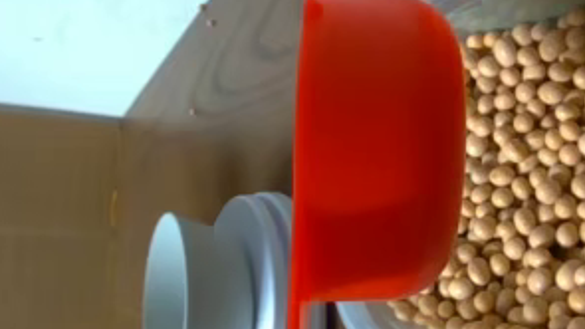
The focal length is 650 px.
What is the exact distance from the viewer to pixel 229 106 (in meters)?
0.600

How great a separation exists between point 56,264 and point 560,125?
108.3 centimetres

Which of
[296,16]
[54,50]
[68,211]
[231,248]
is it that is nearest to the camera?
[231,248]

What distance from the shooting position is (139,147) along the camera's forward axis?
1.008 meters

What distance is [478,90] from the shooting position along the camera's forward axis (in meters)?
0.197

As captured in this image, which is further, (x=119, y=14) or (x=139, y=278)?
(x=139, y=278)

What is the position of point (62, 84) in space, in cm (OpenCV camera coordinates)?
(-36.0, -12.5, 101.1)

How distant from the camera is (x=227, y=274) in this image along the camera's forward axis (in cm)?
38.0

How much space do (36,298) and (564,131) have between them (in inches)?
42.80

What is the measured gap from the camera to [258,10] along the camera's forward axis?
54.6 cm

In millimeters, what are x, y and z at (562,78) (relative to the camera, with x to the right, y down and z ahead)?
(72, -23, 173)

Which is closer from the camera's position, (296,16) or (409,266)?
(409,266)

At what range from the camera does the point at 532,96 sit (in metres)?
0.180

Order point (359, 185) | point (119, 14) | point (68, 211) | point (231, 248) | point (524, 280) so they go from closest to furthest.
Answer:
point (359, 185)
point (524, 280)
point (231, 248)
point (119, 14)
point (68, 211)

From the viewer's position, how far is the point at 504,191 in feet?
0.606

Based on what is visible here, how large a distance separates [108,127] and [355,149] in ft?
3.806

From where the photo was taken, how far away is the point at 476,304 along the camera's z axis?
18.2cm

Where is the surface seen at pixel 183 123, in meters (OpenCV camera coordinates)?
(-0.128, -0.047, 0.758)

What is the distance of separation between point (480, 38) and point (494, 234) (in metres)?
0.060

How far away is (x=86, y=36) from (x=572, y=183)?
747 millimetres

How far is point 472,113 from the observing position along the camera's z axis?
19.6 cm

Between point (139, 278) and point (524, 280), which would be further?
point (139, 278)

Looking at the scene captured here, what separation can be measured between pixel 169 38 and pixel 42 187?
0.475m
